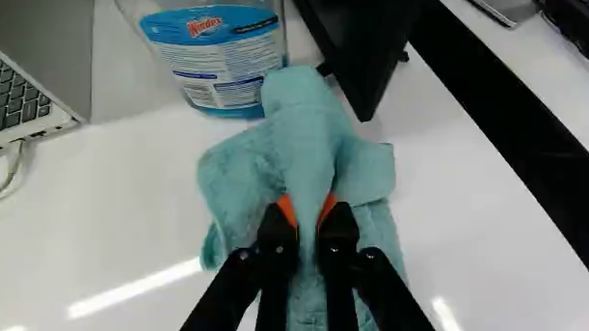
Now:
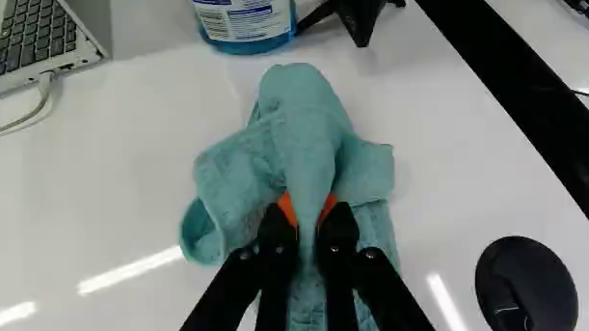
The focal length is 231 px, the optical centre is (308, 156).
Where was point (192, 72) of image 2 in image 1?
[176, 140]
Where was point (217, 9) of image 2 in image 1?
[201, 82]
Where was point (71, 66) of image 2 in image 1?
[43, 133]
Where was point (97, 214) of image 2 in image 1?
[63, 319]
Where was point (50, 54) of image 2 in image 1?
[22, 119]
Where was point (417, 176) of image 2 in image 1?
[429, 269]
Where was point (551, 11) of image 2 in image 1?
[566, 63]
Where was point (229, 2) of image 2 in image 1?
[215, 76]
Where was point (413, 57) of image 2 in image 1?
[419, 120]
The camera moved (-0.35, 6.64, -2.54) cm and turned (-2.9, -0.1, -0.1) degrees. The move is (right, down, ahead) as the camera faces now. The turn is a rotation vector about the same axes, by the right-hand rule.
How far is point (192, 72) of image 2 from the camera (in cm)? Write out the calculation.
In image 1: (176, 140)
Lens distortion: small
Corrected for the turn = (176, 140) rotated by (2.9, 0.1, 0.1) degrees = (176, 128)
Shift in y = 128 − 72 = 56 px
Pixels from centre = 128 − 156 = -28 px
Depth = (focal length × move down − pixels from centre × move ahead) / shift = (231 × 6.64 − (-28) × (-2.54)) / 56 = (1533.84 − 71.12) / 56 = 1462.72 / 56 = 26.1 cm
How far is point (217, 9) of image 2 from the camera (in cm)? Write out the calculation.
In image 1: (201, 82)
Lens distortion: small
Corrected for the turn = (201, 82) rotated by (2.9, 0.1, 0.1) degrees = (200, 69)
Shift in y = 69 − 9 = 60 px
Pixels from centre = 69 − 156 = -87 px
Depth = (focal length × move down − pixels from centre × move ahead) / shift = (231 × 6.64 − (-87) × (-2.54)) / 60 = (1533.84 − 220.98) / 60 = 1312.86 / 60 = 21.9 cm
